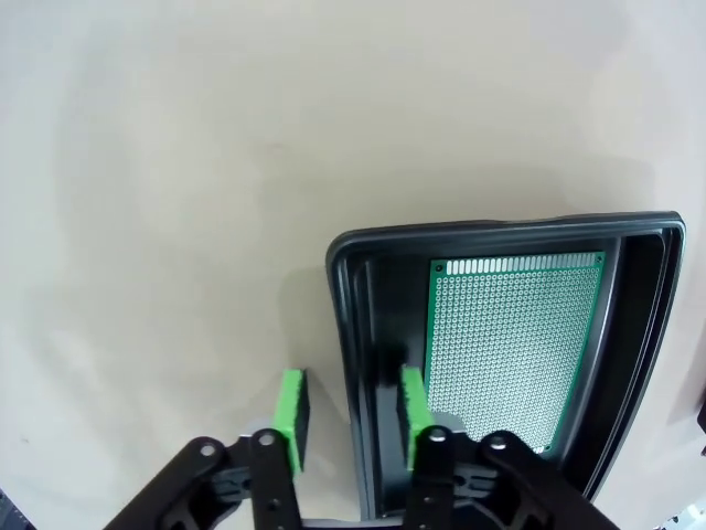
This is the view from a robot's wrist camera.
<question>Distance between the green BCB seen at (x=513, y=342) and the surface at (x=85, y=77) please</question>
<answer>0.206 m</answer>
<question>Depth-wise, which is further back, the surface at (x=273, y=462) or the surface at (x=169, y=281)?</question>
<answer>the surface at (x=169, y=281)</answer>
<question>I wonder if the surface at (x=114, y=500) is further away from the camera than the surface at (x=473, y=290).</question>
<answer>yes</answer>
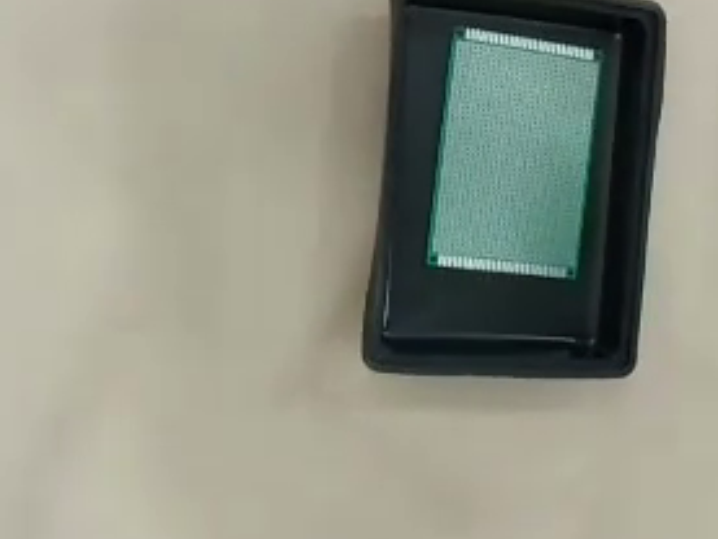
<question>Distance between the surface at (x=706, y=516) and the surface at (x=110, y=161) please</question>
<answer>0.380 m</answer>
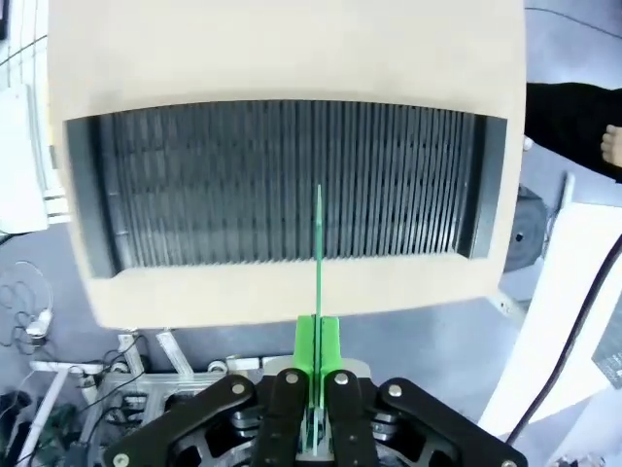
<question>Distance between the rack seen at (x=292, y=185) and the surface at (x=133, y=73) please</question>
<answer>0.214 m</answer>
